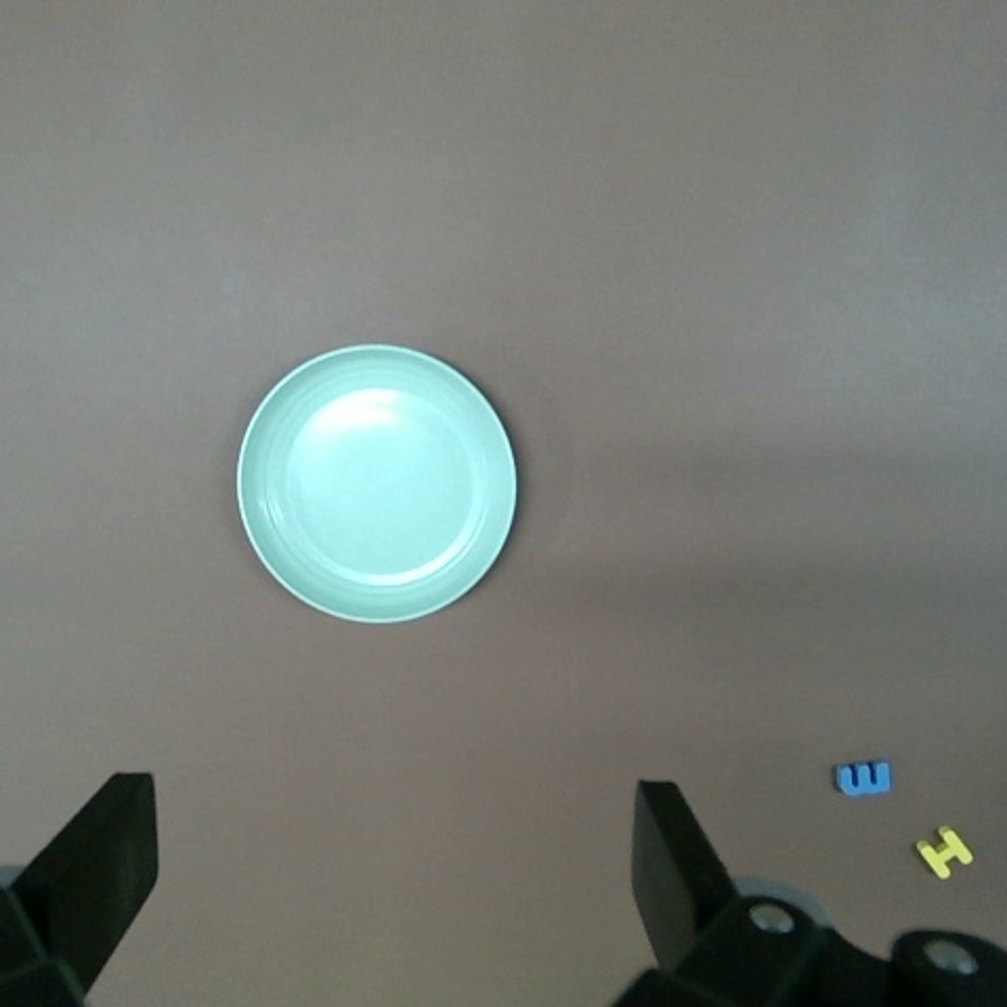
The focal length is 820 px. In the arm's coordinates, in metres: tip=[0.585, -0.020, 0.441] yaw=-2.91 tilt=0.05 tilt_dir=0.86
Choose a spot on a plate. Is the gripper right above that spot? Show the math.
Plate: pixel (374, 462)
Going straight down, the gripper lands at: (458, 527)
Error right in the picture ≈ -0.061 m
Error up in the picture ≈ 0.049 m
Picture right, in the arm's axes = (cos(yaw), sin(yaw)) = (cos(-2.91), sin(-2.91)) = (-0.973, -0.230)
Picture up, in the arm's axes = (-sin(yaw), cos(yaw)) = (0.230, -0.973)
Move = error right · picture right + error up · picture up = -0.061 · (-0.973, -0.230) + 0.049 · (0.230, -0.973) = (0.071, -0.034) m
Target = tip + move = (0.585, -0.020) + (0.071, -0.034) = (0.656, -0.054) m
Length of the move = √(0.071² + (-0.034)²) = 0.079 m
Lined up (within 0.02 m)? 0.079 ≥ 0.02, so no
